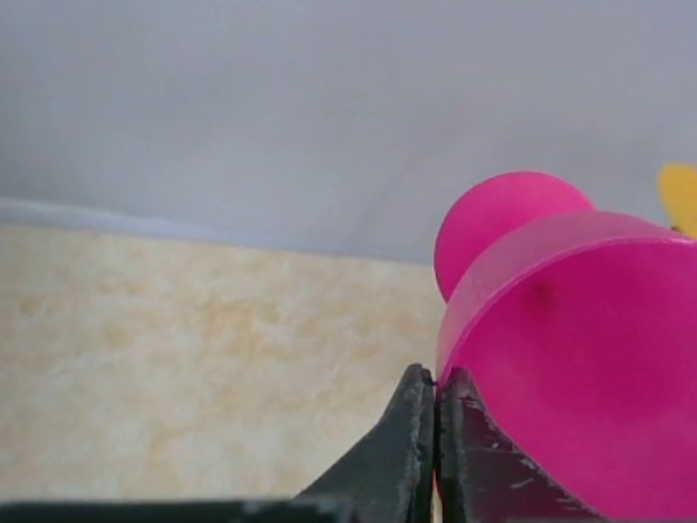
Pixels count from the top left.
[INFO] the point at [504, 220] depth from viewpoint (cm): 27
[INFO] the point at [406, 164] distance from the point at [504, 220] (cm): 43
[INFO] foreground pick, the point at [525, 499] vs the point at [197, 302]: point at [525, 499]
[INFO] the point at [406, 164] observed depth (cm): 70
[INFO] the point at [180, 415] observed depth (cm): 59
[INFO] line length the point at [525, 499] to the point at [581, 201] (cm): 22
